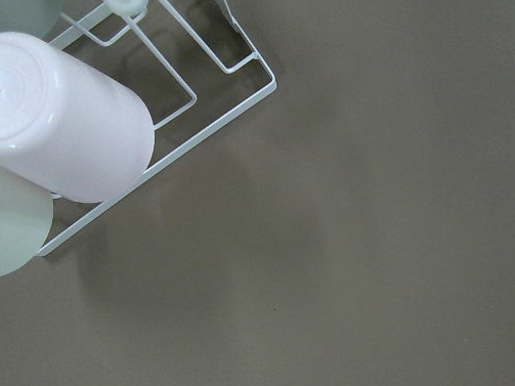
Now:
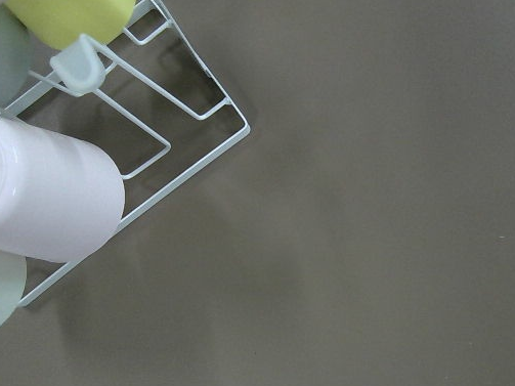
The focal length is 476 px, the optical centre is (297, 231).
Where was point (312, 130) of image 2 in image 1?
[339, 88]
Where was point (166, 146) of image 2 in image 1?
[192, 98]
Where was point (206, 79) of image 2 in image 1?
[233, 33]
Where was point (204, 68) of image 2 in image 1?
[232, 21]
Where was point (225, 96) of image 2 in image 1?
[253, 50]
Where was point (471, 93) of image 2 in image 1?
[501, 57]
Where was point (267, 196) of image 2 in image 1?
[292, 153]
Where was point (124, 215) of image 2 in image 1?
[149, 165]
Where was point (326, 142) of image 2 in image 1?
[352, 101]
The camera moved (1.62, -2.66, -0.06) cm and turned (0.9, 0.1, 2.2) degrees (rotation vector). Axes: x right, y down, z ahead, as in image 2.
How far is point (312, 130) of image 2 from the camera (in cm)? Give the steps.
Match in image 1: (339, 88)
Lens distortion: small
With the camera's turn undone = (339, 88) rotated by (-0.9, -0.1, -2.2) degrees = (333, 95)
Parallax in y = 95 - 130 = -35 px
Pixels from centre = 95 - 231 = -136 px
Depth = (focal length × move down - pixels from centre × move ahead) / parallax = (476 × (-2.66) - (-136) × (-0.06)) / (-35) = (-1266.16 - 8.16) / (-35) = -1274.32 / (-35) = 36.4 cm
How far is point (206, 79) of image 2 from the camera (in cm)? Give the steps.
Match in image 1: (233, 33)
Lens distortion: small
With the camera's turn undone = (233, 33) rotated by (-0.9, -0.1, -2.2) degrees = (225, 44)
Parallax in y = 44 - 79 = -35 px
Pixels from centre = 44 - 231 = -187 px
Depth = (focal length × move down - pixels from centre × move ahead) / parallax = (476 × (-2.66) - (-187) × (-0.06)) / (-35) = (-1266.16 - 11.22) / (-35) = -1277.38 / (-35) = 36.5 cm
